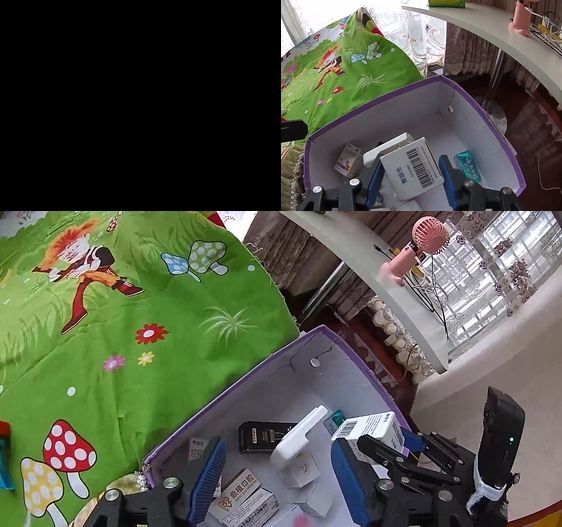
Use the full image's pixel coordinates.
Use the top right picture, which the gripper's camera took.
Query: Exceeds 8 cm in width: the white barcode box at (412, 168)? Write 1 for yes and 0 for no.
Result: 0
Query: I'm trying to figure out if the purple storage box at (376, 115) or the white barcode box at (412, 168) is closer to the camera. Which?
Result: white barcode box
